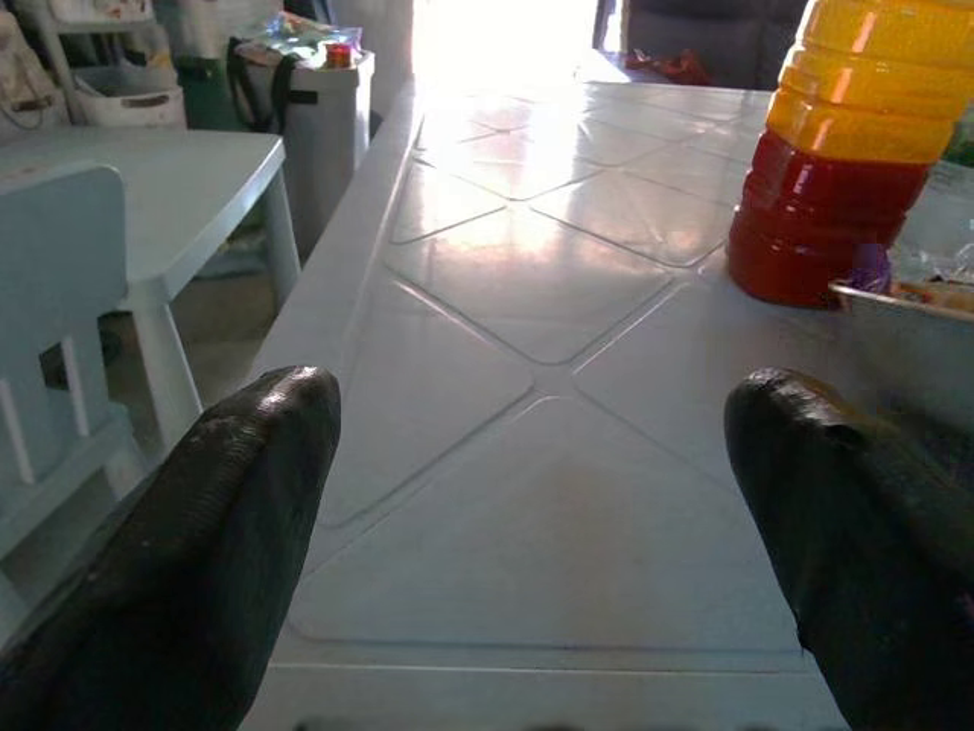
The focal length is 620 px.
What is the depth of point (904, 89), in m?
0.223
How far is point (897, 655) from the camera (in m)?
0.062
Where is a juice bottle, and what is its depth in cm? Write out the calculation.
Position in the image: (877, 75)
Opposite edges: (768, 116), (927, 169)
Span in pixels = √((927 - 768)² + (169 - 116)²) = 168 px
Real span ≈ 6.6 cm
Distance = focal length · real span / span in pixels = 620 · 6.6 / 168 = 24.4 cm
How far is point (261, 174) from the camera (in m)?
1.176
